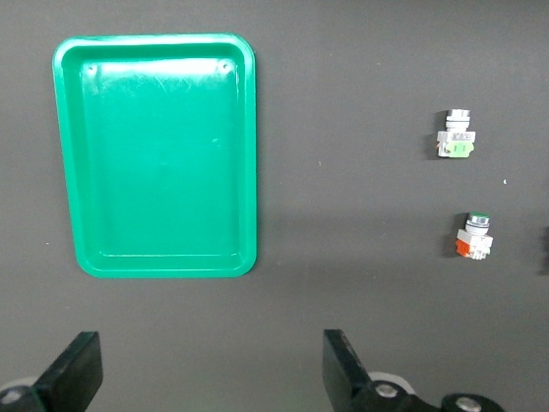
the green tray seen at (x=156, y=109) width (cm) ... 26
